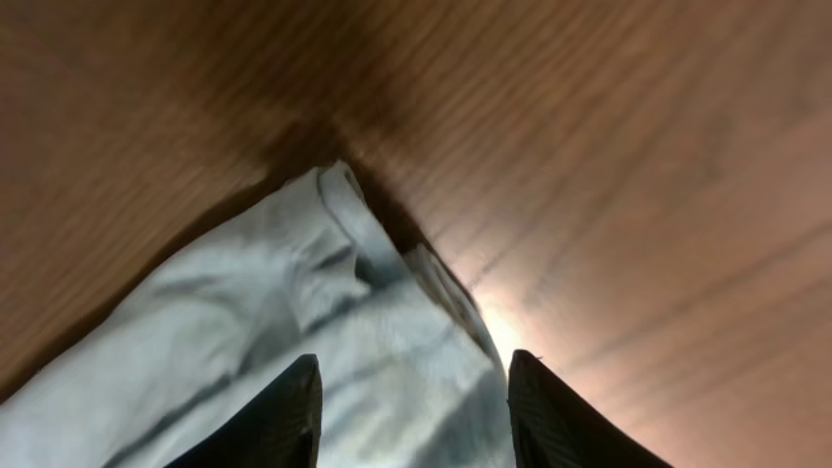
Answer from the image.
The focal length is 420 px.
Judging by eye, the garment at <293, 285> is 136 millimetres from the camera.
The garment at <293, 285> is positioned to the gripper's left.
